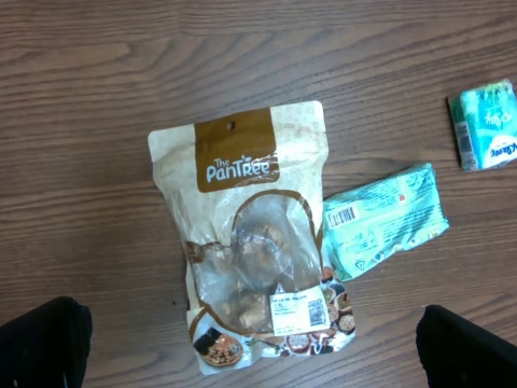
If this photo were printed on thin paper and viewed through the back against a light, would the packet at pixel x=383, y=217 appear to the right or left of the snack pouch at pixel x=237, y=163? left
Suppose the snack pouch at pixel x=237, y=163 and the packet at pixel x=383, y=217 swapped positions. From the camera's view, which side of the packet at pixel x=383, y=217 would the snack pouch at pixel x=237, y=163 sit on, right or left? right
